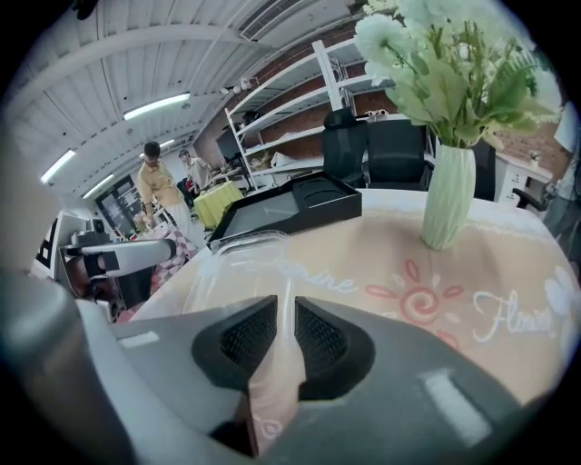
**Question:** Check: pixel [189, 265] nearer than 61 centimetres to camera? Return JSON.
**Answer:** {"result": true}

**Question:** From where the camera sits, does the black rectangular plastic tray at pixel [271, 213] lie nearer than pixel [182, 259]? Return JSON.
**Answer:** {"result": true}

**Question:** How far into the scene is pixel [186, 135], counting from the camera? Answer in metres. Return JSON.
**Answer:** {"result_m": 3.879}

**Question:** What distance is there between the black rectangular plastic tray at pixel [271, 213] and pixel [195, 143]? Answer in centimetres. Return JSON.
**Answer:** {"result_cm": 690.3}

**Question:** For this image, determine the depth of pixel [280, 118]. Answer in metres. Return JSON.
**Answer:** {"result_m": 2.051}

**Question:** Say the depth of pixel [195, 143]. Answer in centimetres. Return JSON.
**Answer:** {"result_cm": 466.2}

